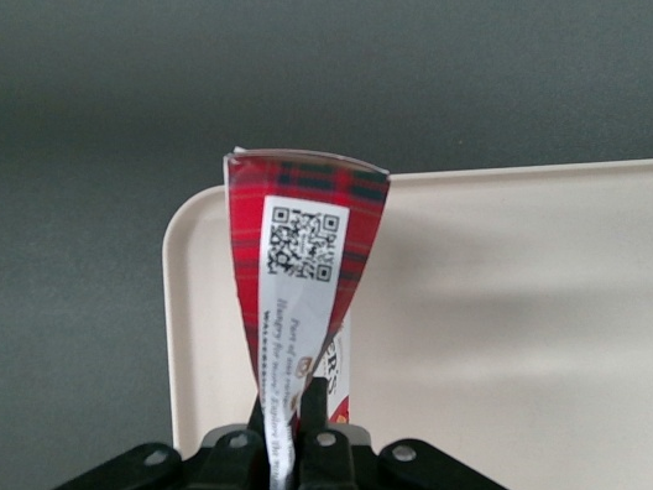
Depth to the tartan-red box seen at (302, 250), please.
112 millimetres

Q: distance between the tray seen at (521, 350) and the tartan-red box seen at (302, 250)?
190 millimetres

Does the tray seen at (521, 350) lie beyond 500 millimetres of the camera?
no

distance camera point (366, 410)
250 millimetres

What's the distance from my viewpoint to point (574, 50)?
267 millimetres

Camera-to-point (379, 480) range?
106 millimetres

